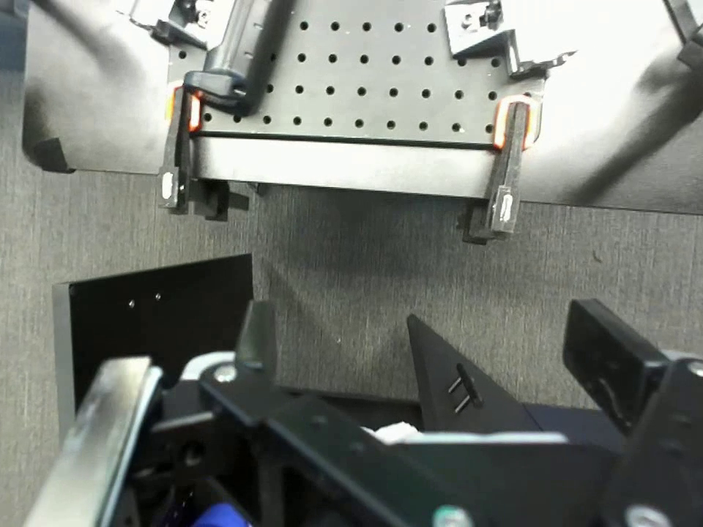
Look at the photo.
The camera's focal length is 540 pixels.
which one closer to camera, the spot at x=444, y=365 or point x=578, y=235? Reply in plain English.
Going with the spot at x=444, y=365.
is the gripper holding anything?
Nothing visible between the jaws
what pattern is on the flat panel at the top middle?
Rows of small round holes
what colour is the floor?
The floor is grey.
